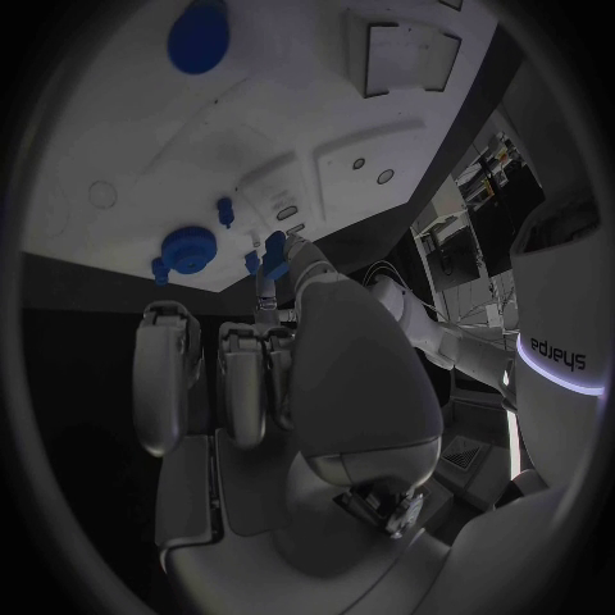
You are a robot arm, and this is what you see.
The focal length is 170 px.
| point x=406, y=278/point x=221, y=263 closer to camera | point x=221, y=263 |
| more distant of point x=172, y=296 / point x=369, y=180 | point x=172, y=296 |
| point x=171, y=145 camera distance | 6.8 centimeters |
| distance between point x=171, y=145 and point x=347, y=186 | 16.5 centimeters |
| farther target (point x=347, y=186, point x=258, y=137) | point x=347, y=186 |
